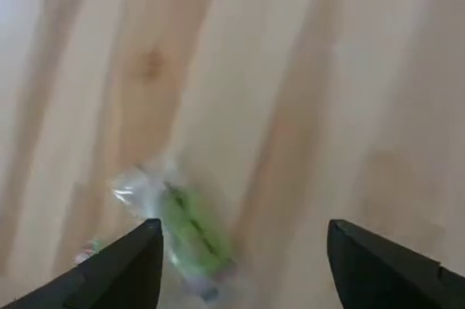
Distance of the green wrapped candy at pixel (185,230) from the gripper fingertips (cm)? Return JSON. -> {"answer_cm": 8.7}
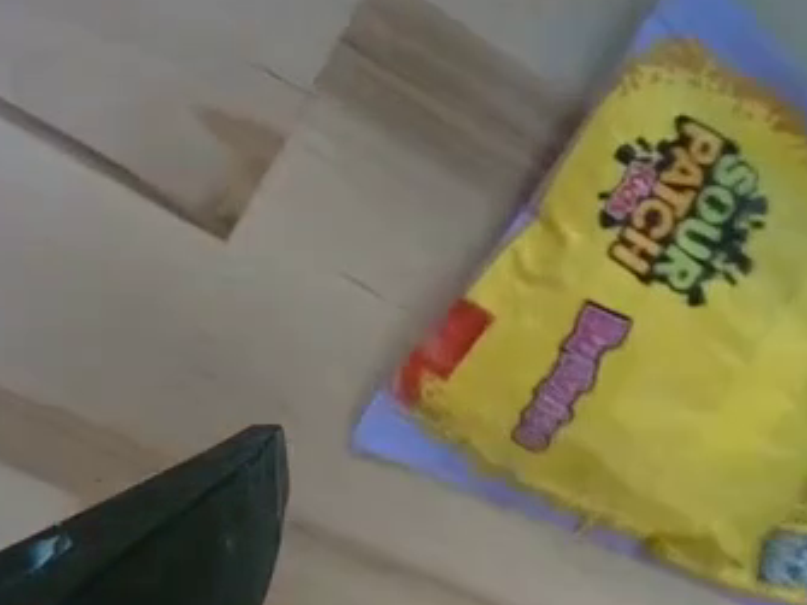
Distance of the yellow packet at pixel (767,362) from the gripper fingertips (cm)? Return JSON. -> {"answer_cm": 3.3}
